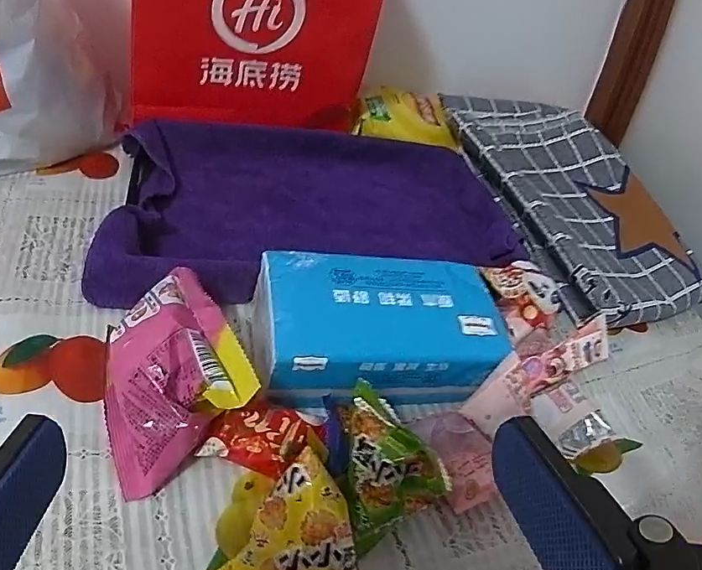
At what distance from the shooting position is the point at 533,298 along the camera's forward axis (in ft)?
1.174

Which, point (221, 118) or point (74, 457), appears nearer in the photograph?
point (74, 457)

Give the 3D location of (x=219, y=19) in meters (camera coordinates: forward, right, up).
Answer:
(0.407, -0.112, 0.238)

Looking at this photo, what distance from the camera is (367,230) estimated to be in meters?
0.460

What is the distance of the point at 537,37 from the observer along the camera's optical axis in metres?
0.648

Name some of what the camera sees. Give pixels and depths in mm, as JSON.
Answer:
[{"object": "tissue box", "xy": [377, 328], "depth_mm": 298}]

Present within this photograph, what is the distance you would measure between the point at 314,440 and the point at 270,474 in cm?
5.0

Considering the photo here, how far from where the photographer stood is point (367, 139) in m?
0.522

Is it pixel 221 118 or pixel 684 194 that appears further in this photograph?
pixel 684 194

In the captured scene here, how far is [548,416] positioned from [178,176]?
14.68 inches

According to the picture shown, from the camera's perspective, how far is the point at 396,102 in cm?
58.0

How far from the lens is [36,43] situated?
32.3cm

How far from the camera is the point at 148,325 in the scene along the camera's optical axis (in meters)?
0.256

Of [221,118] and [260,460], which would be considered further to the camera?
[221,118]

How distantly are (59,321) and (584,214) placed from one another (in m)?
0.540

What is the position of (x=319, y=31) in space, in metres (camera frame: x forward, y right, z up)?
(0.439, -0.024, 0.235)

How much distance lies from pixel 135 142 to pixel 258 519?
0.361 metres

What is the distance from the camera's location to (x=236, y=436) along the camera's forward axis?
26.6 cm
